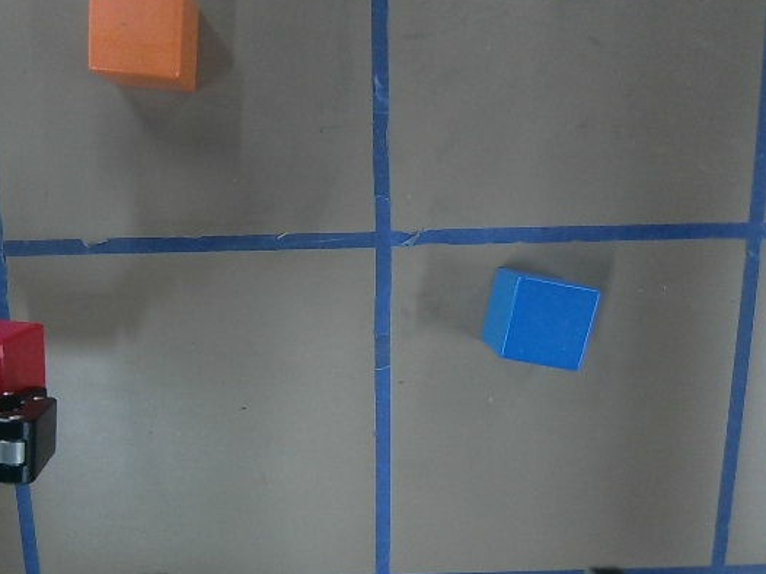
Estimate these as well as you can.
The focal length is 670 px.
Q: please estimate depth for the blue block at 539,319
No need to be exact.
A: 15 inches
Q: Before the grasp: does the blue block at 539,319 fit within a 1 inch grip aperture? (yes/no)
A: No
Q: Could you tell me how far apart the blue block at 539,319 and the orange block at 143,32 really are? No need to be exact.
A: 11 inches
